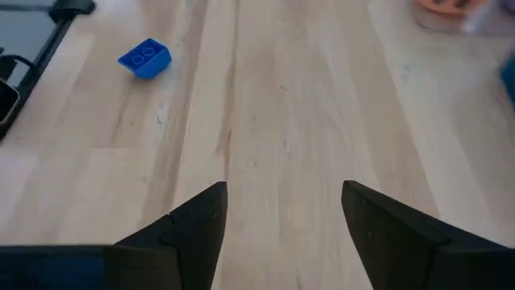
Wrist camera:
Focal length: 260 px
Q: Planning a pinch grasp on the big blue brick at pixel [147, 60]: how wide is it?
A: That'd be about 5 centimetres.
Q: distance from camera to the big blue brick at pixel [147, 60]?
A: That's 30 centimetres.
